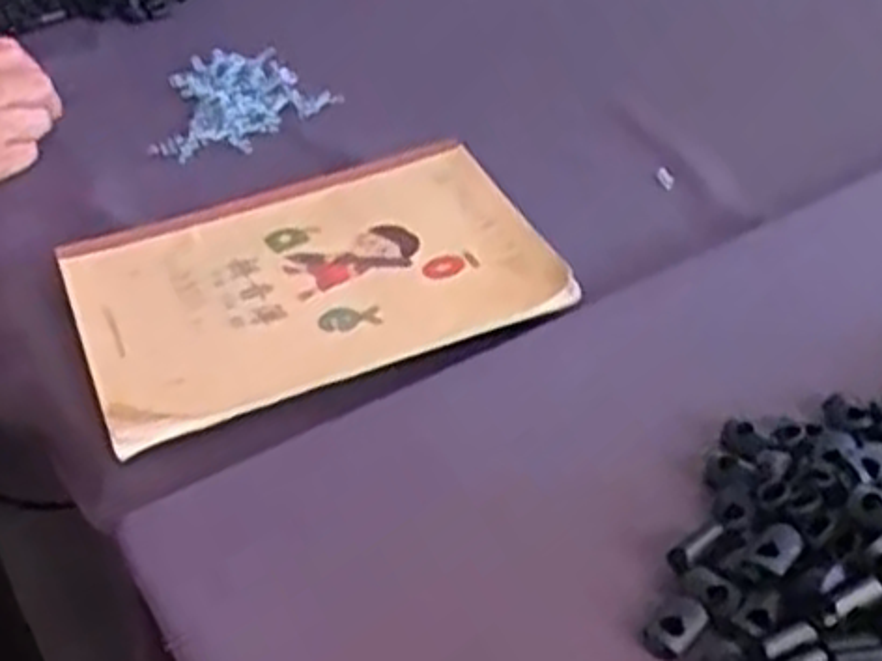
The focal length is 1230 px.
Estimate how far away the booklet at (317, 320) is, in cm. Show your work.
Edge pixels: (86, 366), (522, 214)
Actual size ≈ 21.2 cm
Apparent size = √((522 − 86)² + (366 − 214)²) = 462 px
Depth = focal length × actual size / apparent size = 1230 × 21.2 / 462 = 56.4 cm
